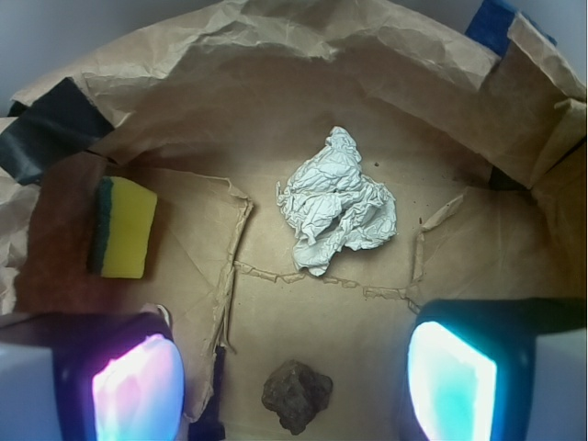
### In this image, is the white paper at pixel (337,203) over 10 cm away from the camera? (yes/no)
yes

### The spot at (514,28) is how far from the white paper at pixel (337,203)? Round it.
around 9 cm

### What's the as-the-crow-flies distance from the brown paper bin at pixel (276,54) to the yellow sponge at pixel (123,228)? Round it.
around 12 cm

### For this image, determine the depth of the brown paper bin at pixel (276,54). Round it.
around 11 cm

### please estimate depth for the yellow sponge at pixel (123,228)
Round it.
around 16 cm

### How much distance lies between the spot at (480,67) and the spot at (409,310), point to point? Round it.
around 12 cm

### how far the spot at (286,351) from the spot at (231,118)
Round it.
around 14 cm

